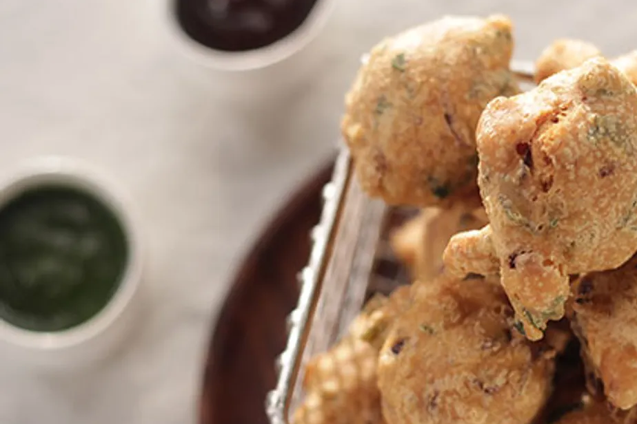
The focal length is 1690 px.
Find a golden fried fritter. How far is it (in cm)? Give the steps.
Pixel: (564, 186)
Edges: (511, 299), (622, 75)
Apparent size = sqrt((622 - 511)^2 + (299 - 75)^2) = 250 px
Physical size ≈ 5.1 cm
Distance = focal length * physical size / apparent size = 1690 * 5.1 / 250 = 34.5 cm
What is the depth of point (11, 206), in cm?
52.3
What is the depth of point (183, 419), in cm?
51.6
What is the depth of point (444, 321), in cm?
38.2
